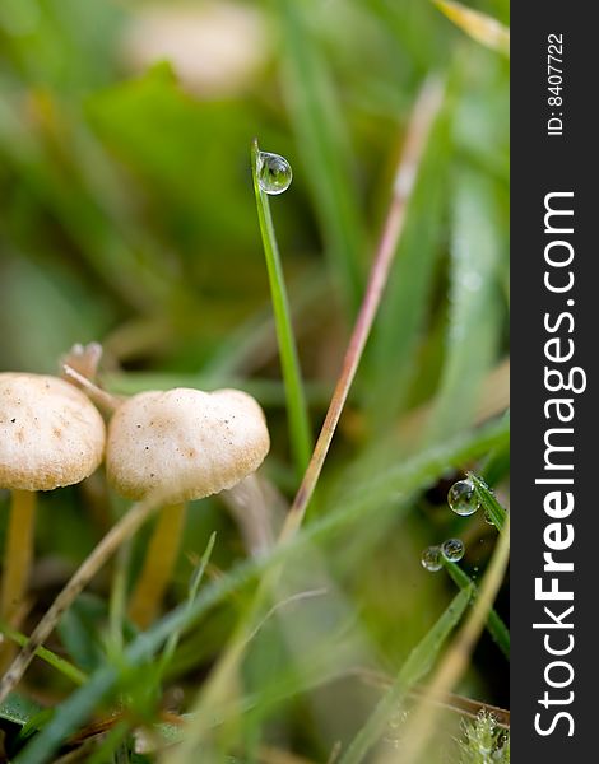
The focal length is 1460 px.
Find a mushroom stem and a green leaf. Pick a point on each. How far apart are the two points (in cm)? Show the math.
Mushroom stem: pixel (157, 565), depth ~ 15.4 cm
Green leaf: pixel (284, 329), depth ~ 14.9 cm
Difference across the image ~ 2.8 cm
Depth difference = 15.4 - 14.9 = 0.5 cm
Distance = sqrt(difference across the image**2 + depth difference**2) = sqrt(2.8**2 + 0.5**2) = 2.8 cm
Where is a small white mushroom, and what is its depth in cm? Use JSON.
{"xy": [180, 465], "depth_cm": 13.4}
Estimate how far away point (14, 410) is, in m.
0.136
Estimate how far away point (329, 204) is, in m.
0.188
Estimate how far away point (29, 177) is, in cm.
20.1
